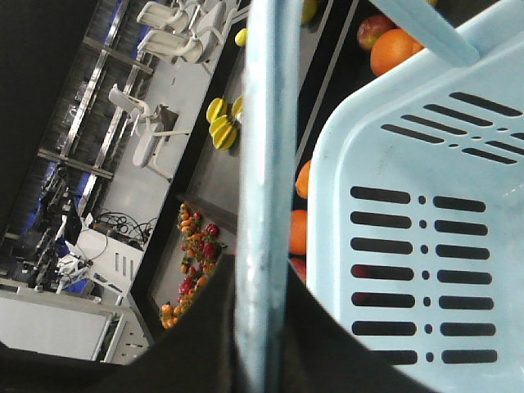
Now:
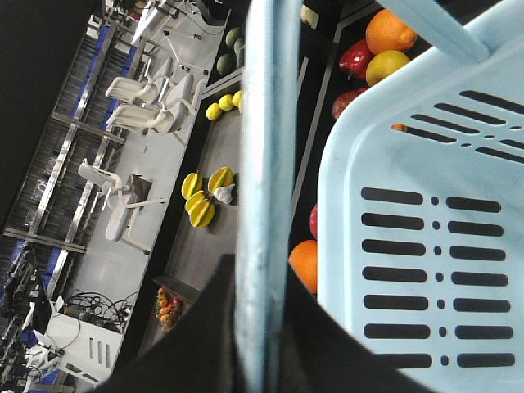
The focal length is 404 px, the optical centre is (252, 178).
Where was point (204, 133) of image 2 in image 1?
[231, 61]
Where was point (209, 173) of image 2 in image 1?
[233, 98]
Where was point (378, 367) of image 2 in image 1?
on the gripper
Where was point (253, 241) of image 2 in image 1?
moved
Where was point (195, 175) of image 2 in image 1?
[220, 100]
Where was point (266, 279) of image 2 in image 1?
moved
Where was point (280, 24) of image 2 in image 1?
moved
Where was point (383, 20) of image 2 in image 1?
out of view
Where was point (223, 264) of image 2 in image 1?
on the gripper
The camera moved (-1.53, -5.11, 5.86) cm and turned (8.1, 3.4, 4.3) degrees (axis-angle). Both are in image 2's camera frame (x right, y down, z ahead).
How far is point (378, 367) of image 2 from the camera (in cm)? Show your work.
Match in image 1: it moves with the camera, so can't triangulate
Depth by eye ≈ 6.5 cm
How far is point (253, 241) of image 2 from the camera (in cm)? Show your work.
Match in image 1: it moved, so can't triangulate
Depth by eye ≈ 7.8 cm
